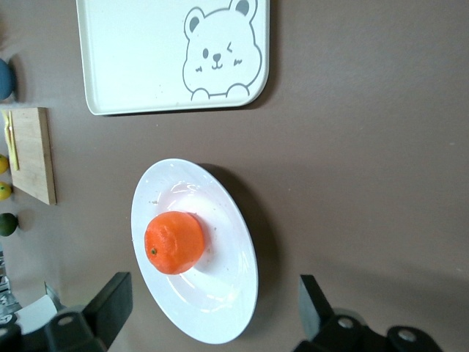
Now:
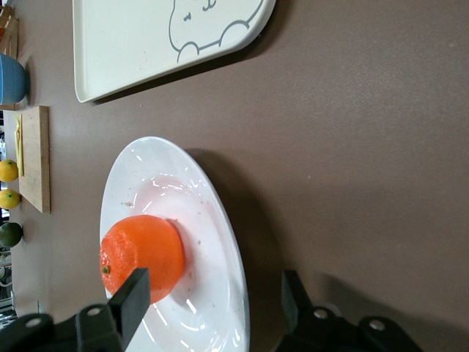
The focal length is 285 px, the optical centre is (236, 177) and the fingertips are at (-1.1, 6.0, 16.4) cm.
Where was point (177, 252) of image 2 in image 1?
[200, 236]
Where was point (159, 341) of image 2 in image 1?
[187, 298]
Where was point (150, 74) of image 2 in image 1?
[166, 104]
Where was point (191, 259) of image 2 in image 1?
[209, 240]
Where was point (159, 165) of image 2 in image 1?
[183, 176]
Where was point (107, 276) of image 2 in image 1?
[154, 256]
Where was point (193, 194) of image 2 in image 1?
[210, 196]
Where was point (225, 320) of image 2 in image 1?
[237, 278]
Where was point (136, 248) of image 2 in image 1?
[175, 236]
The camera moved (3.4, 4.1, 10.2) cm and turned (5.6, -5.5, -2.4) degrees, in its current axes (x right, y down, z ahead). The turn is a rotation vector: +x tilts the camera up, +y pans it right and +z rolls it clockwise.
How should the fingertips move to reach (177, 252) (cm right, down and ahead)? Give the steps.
Match in image 1: (200, 236)
Lens distortion: small
Without the rotation = (200, 236) rotated by (-5.6, 5.5, 2.4) degrees = (224, 264)
Shift in x = 224 - 177 = 47 px
Pixels from centre = 224 - 236 = -12 px
Depth = (focal length × move right - pixels from centre × move ahead) / shift = (285 × 3.4 - (-12) × 10.2) / 47 = (969 - (-122.4)) / 47 = 1091.4 / 47 = 23.2 cm
Right of the camera = (x - centre x) × depth / focal length = (177 - 236) × 23.2 / 285 = -4.8 cm
Down from the camera = (y - centre y) × depth / focal length = (252 - 177) × 23.2 / 285 = 6.1 cm
Offset = (right, down, depth) - fingertips = (-4.8, 6.1, 23.2) - (-1.1, 6.0, 16.4) = (-3.7, 0.1, 6.8) cm
Between the fingers? no
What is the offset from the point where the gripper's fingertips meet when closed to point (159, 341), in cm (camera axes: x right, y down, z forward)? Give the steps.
Match in image 1: (187, 298)
Lens distortion: small
Without the rotation = (187, 298) rotated by (-5.6, 5.5, 2.4) degrees = (207, 329)
Shift in x = 207 - 159 = 48 px
Pixels from centre = 207 - 236 = -29 px
Depth = (focal length × move right - pixels from centre × move ahead) / shift = (285 × 3.4 - (-29) × 10.2) / 48 = (969 - (-295.8)) / 48 = 1264.8 / 48 = 26.3 cm
Right of the camera ≈ -7.2 cm
Down from the camera ≈ 15.4 cm
Offset = (right, down, depth) - fingertips = (-7.2, 15.4, 26.3) - (-1.1, 6.0, 16.4) = (-6.1, 9.4, 9.9) cm
Between the fingers? no
